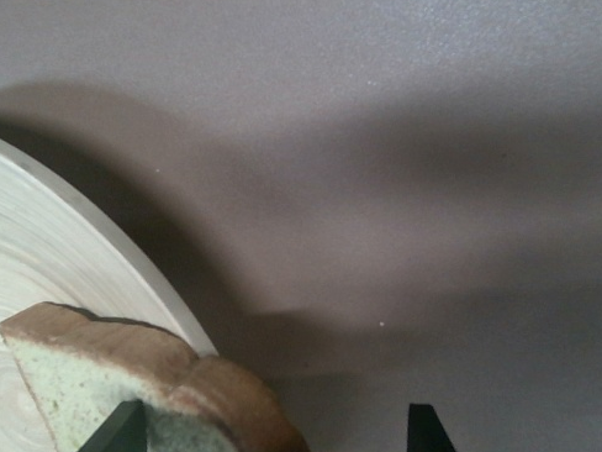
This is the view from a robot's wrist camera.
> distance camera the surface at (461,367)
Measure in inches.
6.3in.
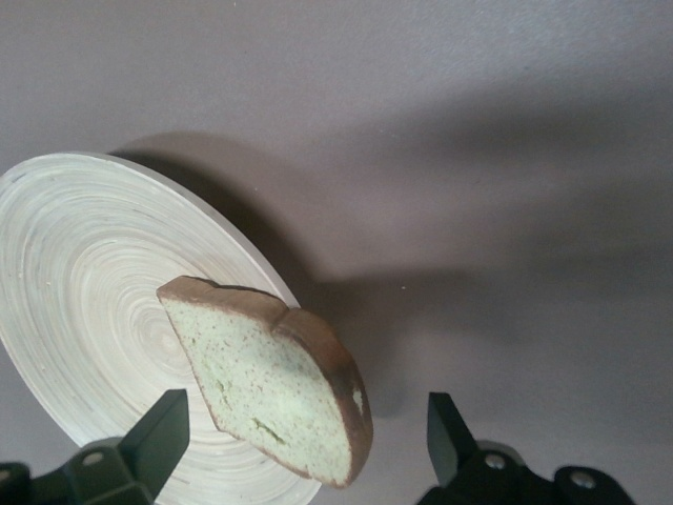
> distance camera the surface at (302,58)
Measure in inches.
7.7in.
